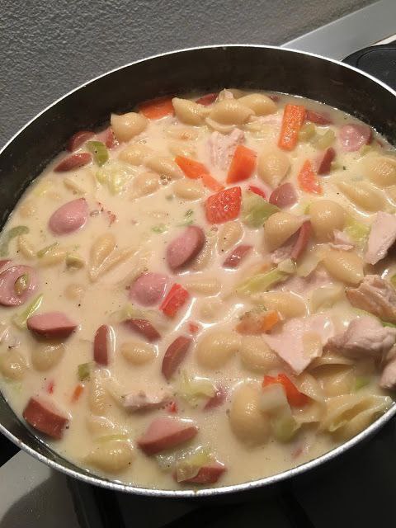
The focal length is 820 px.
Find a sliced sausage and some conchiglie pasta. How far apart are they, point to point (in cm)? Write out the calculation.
Sliced sausage: pixel (166, 434), depth ≈ 39.1 cm
Conchiglie pasta: pixel (353, 413), depth ≈ 38.3 cm
Offset in the image plane ≈ 8.8 cm
Depth offset = 39.1 - 38.3 = 0.8 cm
Distance = sqrt(offset in the image plane^2 + depth offset^2) = sqrt(8.8^2 + 0.8^2) = 8.8 cm
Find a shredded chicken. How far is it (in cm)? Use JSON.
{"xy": [223, 147], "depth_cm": 49.9}
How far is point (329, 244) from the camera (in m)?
0.442
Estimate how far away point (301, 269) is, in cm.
43.6
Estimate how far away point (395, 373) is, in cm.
37.8
